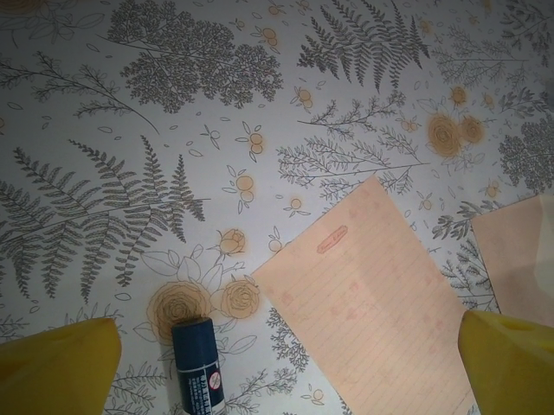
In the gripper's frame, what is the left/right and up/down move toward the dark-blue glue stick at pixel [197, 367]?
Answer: Left: 2.0 inches, then down: 3.8 inches
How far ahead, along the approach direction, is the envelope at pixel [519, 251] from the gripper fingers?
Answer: Around 8.7 inches
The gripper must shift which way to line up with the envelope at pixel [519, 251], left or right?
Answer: Right
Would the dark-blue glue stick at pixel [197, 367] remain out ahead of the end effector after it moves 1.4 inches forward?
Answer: Yes
